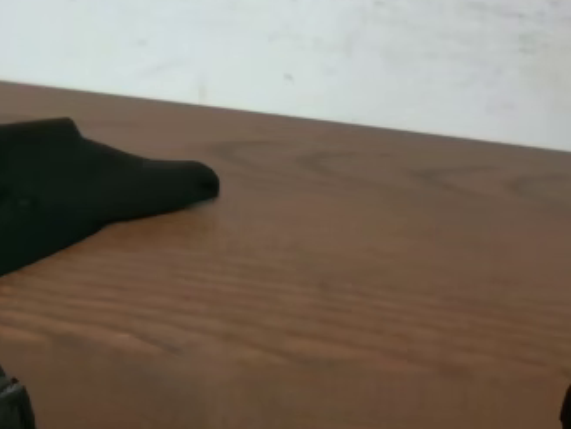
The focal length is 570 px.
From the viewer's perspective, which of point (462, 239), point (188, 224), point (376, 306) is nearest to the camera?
point (376, 306)

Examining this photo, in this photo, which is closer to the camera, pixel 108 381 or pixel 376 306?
pixel 108 381

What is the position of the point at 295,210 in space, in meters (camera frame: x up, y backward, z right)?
(0.004, -0.457, 0.008)

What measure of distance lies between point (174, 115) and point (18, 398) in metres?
0.503

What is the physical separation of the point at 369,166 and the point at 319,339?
9.43 inches

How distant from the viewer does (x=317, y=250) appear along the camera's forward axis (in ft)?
1.361

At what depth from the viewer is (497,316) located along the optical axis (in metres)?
0.378

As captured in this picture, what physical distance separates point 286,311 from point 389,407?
0.087 meters

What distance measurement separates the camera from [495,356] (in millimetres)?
346

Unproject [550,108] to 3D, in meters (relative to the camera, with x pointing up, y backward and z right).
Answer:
(0.115, -0.606, 0.290)

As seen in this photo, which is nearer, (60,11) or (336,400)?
(336,400)

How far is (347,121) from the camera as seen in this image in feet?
2.010

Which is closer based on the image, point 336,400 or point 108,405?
point 108,405

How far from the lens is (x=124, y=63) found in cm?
57.8

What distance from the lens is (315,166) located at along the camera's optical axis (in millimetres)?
524

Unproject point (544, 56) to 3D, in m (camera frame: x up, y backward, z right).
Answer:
(0.164, -0.575, 0.269)

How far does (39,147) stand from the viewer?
17.82 inches

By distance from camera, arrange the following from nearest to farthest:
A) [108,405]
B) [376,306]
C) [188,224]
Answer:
1. [108,405]
2. [376,306]
3. [188,224]

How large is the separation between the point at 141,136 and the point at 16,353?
0.265 m

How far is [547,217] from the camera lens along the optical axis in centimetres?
50.3

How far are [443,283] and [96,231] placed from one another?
0.248 metres

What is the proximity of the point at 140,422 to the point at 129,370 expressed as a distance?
0.034 meters

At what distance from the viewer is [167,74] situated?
1.919 ft
